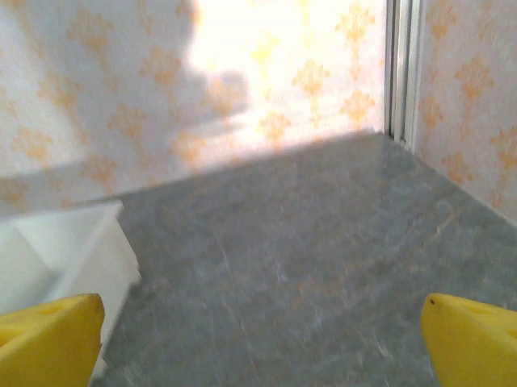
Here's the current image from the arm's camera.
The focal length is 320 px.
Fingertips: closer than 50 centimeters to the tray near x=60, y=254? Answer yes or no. Yes.
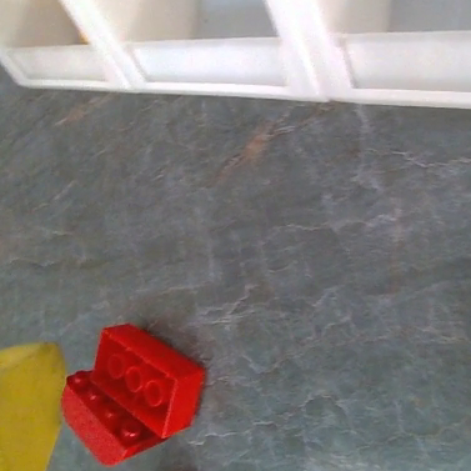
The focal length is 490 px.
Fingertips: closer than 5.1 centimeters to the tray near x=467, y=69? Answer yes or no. No.
